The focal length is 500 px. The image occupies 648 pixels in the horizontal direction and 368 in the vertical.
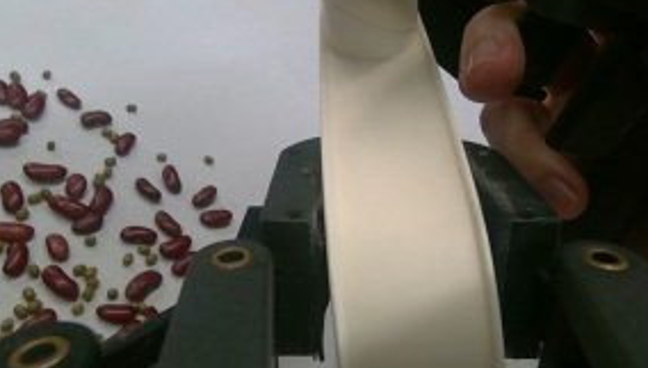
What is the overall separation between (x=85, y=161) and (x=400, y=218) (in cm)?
21.2

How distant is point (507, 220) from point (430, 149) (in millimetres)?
16

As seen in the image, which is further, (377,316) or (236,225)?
(236,225)

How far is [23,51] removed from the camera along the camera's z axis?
0.892 ft

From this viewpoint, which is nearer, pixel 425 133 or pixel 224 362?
pixel 224 362

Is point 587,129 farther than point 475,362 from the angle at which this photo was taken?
Yes

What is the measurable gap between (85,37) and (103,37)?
11 millimetres

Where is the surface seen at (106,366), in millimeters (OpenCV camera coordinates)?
(-28, 24, 65)

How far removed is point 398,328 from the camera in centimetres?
6.8

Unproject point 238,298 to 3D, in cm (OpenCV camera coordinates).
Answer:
(-1.1, 1.5, 6.6)

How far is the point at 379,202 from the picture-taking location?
0.076 m

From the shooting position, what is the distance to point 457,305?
2.71 inches

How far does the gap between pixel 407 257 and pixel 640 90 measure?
0.219 feet

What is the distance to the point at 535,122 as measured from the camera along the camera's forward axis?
0.140 m

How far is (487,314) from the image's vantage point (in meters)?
0.069

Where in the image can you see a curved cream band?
(400,243)

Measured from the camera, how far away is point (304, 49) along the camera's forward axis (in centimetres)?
39.7

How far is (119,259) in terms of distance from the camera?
8.64 inches
